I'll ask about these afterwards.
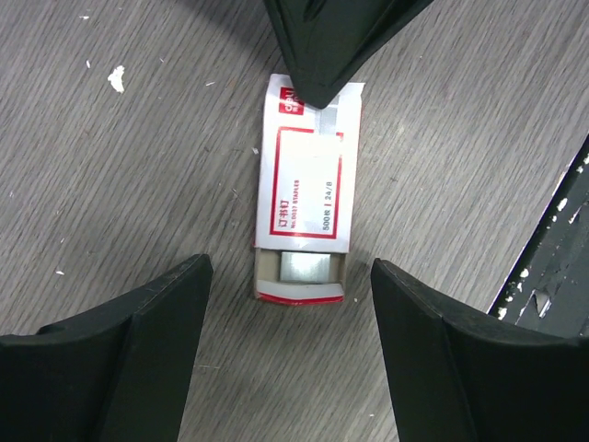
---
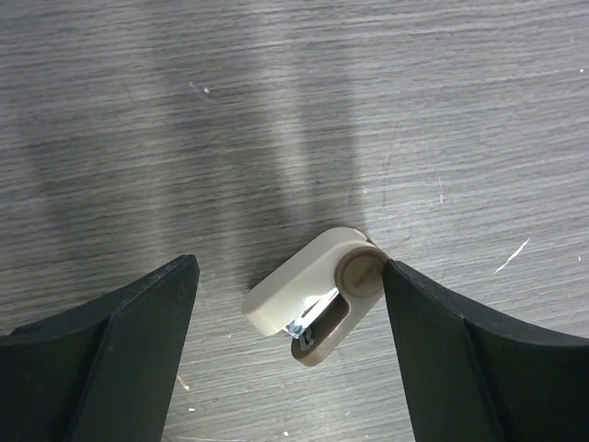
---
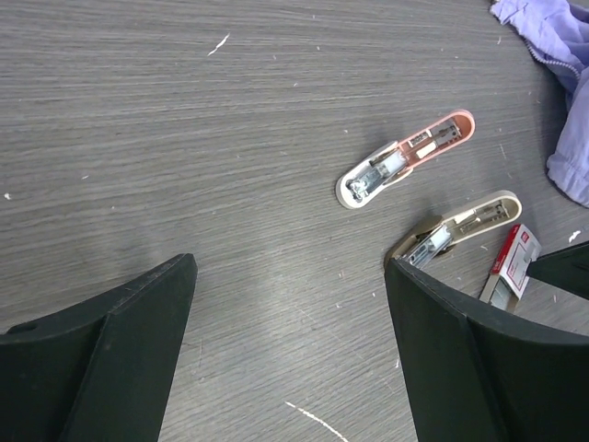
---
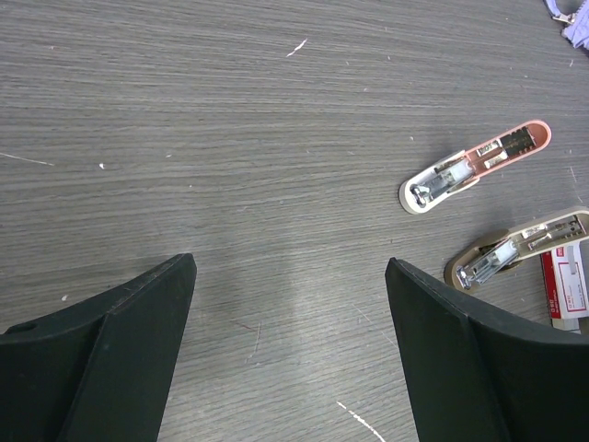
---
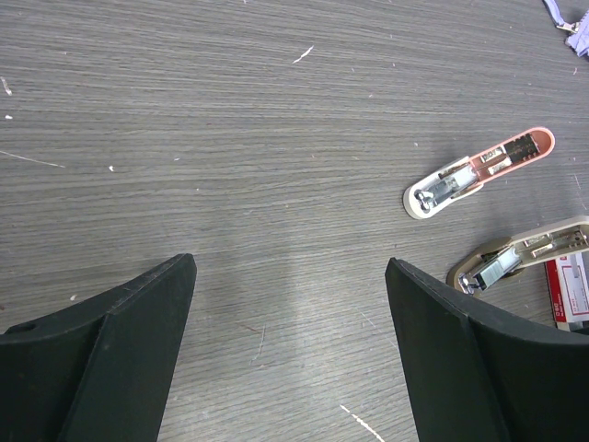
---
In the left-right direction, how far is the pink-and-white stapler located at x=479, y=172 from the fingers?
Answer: right: 14.7 centimeters
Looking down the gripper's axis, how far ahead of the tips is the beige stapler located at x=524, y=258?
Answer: ~7.5 centimeters
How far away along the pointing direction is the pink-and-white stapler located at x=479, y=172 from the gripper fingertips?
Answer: ~12.8 centimeters
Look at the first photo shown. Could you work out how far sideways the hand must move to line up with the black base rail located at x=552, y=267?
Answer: right: 12.2 centimeters
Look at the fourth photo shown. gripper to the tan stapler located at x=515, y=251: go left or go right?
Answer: right
